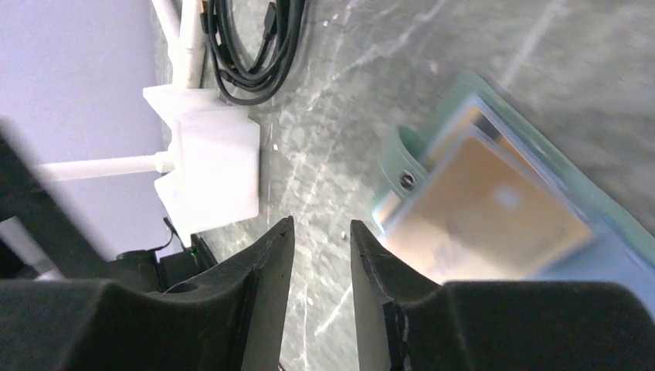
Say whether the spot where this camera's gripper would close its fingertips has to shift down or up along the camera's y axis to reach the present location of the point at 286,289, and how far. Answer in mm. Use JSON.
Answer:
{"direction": "down", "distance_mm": 23}

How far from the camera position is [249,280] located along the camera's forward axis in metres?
0.080

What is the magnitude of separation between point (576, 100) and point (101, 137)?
2.609 feet

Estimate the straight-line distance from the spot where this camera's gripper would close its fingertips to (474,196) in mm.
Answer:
73

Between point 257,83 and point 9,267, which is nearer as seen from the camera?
point 9,267

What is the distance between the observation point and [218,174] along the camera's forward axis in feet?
1.026

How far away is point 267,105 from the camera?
30.4 cm

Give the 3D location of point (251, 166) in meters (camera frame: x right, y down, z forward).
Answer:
(-0.082, -0.017, 0.334)

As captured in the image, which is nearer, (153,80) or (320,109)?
(320,109)

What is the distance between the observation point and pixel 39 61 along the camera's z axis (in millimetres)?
575

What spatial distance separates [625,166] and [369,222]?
135 mm

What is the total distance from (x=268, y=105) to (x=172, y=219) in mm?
161

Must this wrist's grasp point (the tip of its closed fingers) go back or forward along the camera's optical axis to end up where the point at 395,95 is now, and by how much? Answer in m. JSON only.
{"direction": "forward", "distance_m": 0.034}

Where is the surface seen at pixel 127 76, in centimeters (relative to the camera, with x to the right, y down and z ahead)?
(-41.0, -21.2, 65.9)

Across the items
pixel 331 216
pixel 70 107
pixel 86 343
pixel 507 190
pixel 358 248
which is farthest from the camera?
pixel 70 107

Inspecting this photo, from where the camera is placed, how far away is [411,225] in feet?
0.622

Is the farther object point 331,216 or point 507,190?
point 331,216

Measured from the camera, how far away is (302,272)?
30.5 cm

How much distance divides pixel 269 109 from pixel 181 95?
0.129m

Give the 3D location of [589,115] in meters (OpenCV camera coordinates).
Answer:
(0.089, -0.024, 0.115)

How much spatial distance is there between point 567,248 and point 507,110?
0.059m

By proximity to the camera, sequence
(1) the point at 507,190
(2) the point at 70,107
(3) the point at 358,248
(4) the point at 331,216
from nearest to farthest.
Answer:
(3) the point at 358,248, (1) the point at 507,190, (4) the point at 331,216, (2) the point at 70,107

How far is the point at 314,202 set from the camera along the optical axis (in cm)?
26.8

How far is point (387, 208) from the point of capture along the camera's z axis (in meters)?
0.203

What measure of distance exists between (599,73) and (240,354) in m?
0.136

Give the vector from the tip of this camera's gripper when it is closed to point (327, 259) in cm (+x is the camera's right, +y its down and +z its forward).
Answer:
(0.1, 4.1, 11.8)

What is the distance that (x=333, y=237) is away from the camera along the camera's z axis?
0.838 feet
